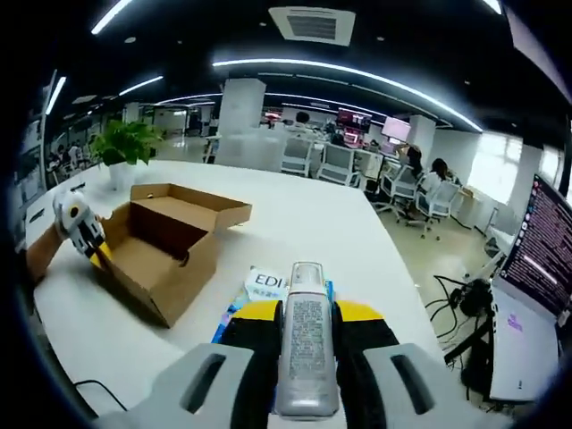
How far does the camera sit from pixel 385,354? I need it in mm.
~47 mm.

